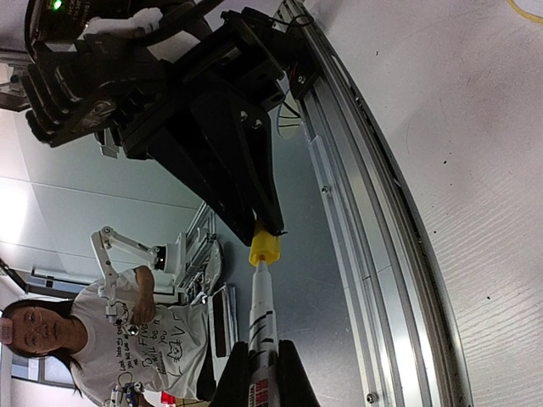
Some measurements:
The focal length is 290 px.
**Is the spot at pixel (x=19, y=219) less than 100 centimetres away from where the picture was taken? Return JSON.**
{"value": false}

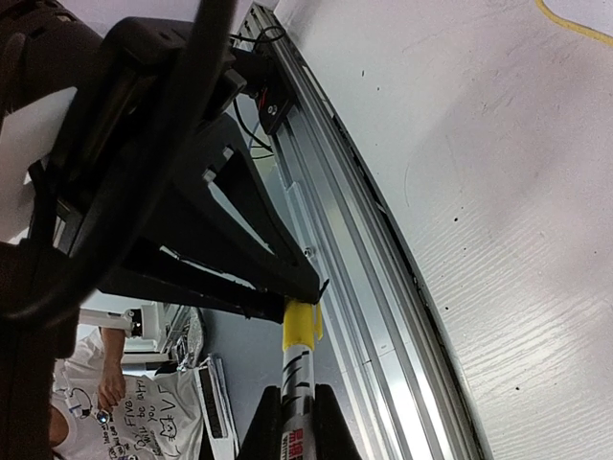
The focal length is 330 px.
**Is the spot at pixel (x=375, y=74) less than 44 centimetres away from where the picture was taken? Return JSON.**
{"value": true}

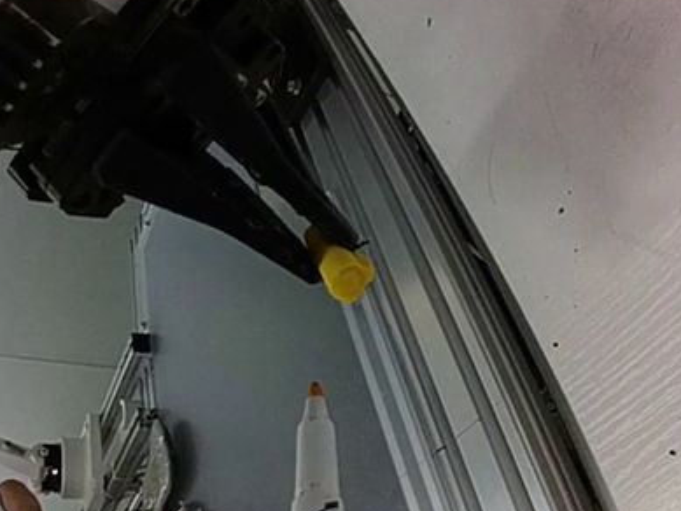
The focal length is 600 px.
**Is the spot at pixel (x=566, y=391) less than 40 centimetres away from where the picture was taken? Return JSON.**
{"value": true}

